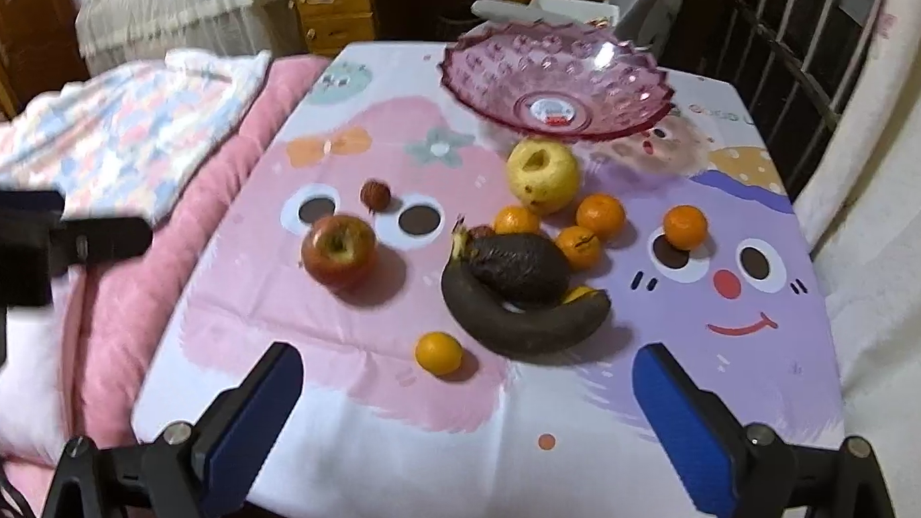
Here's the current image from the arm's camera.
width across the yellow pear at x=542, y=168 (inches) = 2.6
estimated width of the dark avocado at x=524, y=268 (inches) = 2.1
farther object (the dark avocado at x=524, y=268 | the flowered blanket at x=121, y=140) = flowered blanket
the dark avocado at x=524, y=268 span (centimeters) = 7.7
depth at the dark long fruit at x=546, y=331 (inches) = 11.1
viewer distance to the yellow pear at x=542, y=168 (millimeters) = 366
